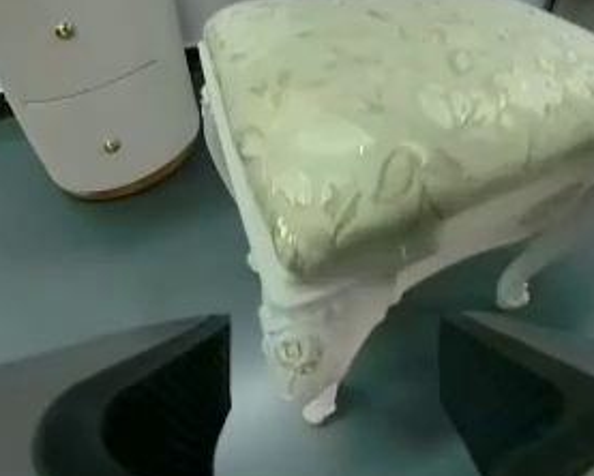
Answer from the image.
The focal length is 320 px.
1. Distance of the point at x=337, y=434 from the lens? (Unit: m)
0.421 m.
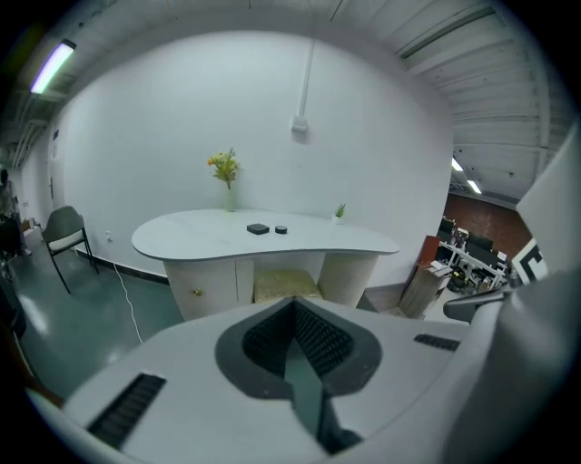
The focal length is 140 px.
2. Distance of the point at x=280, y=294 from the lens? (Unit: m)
0.691 m.
